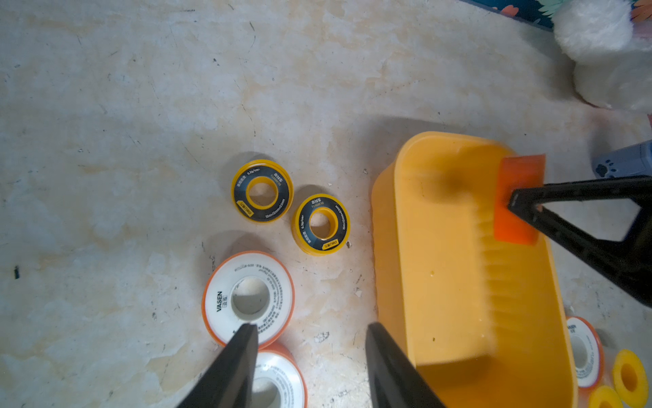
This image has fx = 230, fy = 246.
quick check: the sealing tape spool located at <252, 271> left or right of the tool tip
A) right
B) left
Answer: B
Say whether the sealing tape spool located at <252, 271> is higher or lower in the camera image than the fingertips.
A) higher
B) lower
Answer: A
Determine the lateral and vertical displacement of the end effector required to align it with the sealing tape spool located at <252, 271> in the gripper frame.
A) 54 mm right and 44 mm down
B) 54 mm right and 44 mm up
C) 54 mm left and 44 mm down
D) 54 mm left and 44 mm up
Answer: C
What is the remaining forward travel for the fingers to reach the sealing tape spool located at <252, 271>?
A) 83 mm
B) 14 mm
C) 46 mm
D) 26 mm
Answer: A
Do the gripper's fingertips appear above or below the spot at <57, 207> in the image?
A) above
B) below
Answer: B
